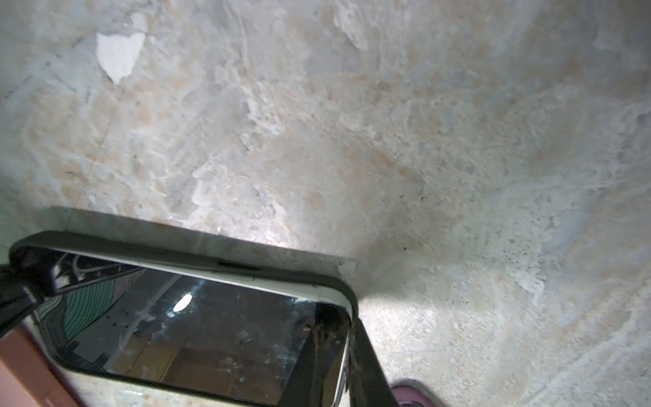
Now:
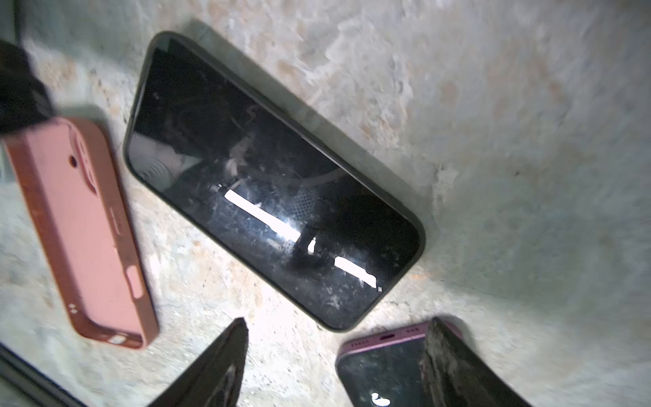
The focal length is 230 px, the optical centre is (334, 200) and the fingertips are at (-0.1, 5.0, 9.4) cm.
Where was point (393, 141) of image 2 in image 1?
[287, 255]
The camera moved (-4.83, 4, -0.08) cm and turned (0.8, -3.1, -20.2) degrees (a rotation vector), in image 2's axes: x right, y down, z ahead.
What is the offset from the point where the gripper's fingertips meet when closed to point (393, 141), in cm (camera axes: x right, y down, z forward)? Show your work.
In image 1: (287, 255)
Lens distortion: small
With the camera's turn undone = (287, 255) rotated by (-0.8, 3.1, 20.2) degrees = (283, 240)
Shift in x = 283 - 393 = -110 px
Pixels from centre = 283 - 334 = -51 px
Depth = (focal length · move right - pixels from centre · move ahead) / shift = (230 · (-4.83) - (-51) · (-0.08)) / (-110) = (-1110.9 - 4.08) / (-110) = -1114.98 / (-110) = 10.1 cm
Right of the camera ≈ 2.6 cm
Down from the camera ≈ -2.4 cm
From the fingertips = (right, down, depth) - fingertips = (2.6, -2.4, 10.1) - (-0.1, 5.0, 9.4) = (2.7, -7.4, 0.7) cm
Is that point where the fingertips would close? no
